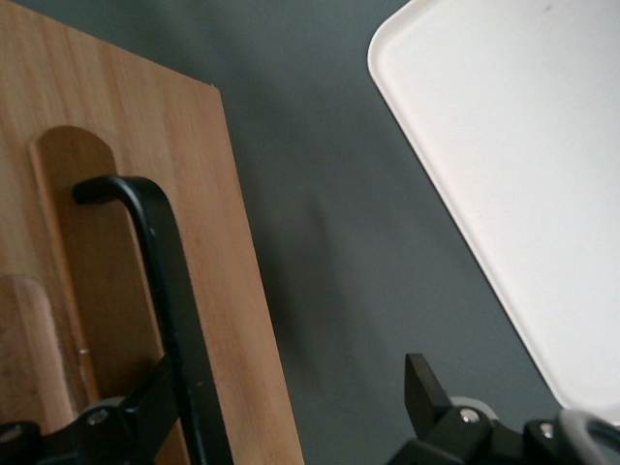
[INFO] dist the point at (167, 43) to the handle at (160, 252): 41.5 centimetres
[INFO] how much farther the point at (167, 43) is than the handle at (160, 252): 32.2 centimetres
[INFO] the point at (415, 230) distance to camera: 35.1 centimetres
